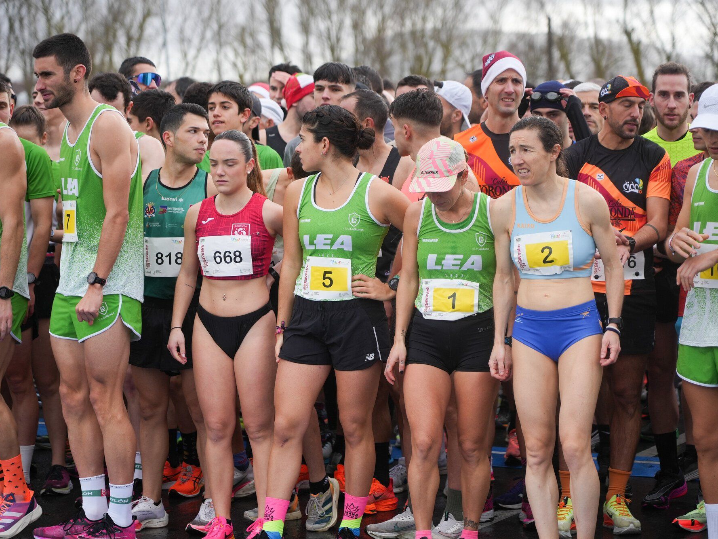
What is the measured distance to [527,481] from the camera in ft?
26.5

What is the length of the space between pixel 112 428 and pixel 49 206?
197cm

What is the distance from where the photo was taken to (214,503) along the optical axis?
9084 mm

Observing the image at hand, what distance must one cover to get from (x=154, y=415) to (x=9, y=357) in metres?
0.96

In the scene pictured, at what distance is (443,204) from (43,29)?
39.9 metres

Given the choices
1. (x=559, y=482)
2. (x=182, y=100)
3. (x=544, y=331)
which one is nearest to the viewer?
(x=544, y=331)

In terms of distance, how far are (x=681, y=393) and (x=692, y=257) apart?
250 inches

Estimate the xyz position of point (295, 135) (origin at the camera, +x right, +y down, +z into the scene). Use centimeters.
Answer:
(-56, -118, 1476)

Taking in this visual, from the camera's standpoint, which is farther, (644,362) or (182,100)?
(182,100)

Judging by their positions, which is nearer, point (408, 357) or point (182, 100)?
point (408, 357)

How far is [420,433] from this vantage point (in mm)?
8321

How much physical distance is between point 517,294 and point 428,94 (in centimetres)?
205

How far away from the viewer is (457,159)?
849 centimetres

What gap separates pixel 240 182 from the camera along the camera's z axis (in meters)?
9.38

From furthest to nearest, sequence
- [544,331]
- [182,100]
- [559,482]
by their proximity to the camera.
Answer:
1. [182,100]
2. [559,482]
3. [544,331]

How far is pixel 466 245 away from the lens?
8517mm

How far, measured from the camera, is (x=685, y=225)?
902 centimetres

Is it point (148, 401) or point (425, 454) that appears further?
point (148, 401)

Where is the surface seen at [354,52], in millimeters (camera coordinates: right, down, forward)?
(-174, -7773, 60156)

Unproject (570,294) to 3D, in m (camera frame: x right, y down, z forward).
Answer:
(1.01, 0.12, 8.03)

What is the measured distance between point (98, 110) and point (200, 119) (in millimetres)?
987

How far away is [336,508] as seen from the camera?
10008 millimetres

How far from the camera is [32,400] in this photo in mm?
11285
